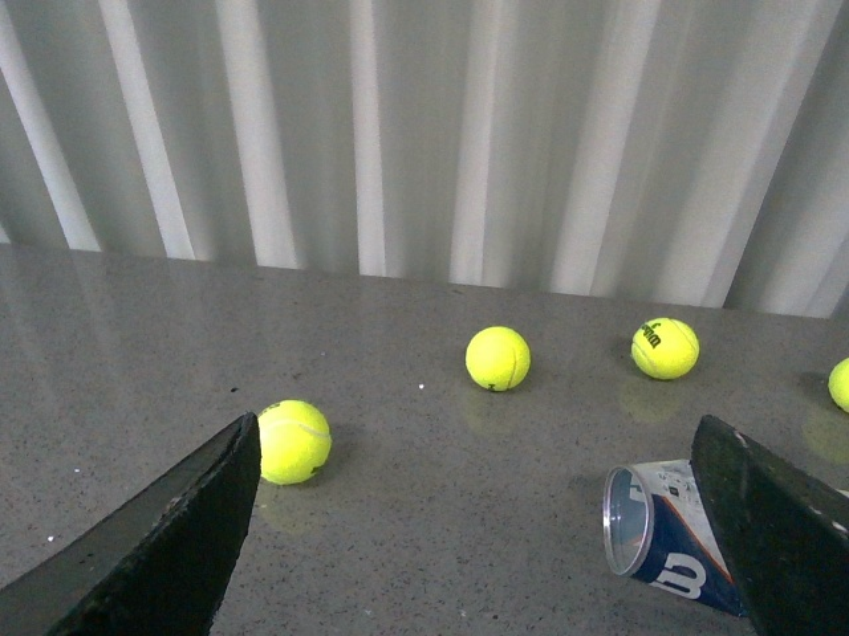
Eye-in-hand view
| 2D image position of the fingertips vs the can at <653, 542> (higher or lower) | higher |
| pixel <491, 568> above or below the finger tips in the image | below |
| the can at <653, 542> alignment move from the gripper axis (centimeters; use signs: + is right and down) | 12.9, 20.1 |
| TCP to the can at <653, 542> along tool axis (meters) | 0.131 |
